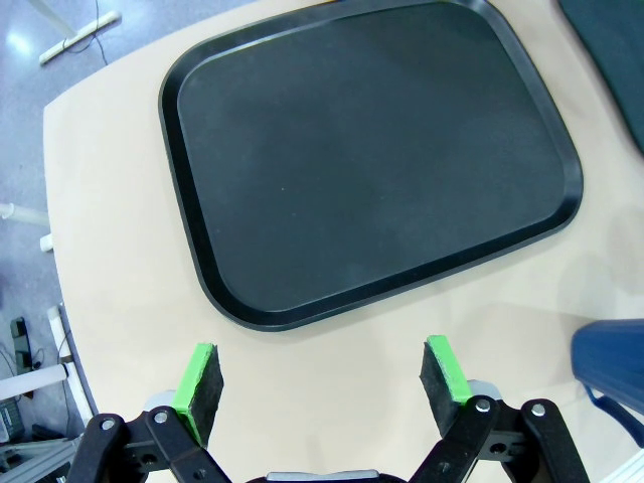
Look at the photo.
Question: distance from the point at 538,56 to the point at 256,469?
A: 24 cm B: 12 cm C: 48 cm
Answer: C

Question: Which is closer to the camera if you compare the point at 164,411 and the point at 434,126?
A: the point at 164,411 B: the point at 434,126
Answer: A

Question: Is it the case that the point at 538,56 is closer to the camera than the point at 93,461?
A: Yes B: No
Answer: B

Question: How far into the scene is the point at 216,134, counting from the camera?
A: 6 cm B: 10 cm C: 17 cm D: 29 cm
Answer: D

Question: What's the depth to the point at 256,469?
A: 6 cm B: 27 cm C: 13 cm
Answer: B

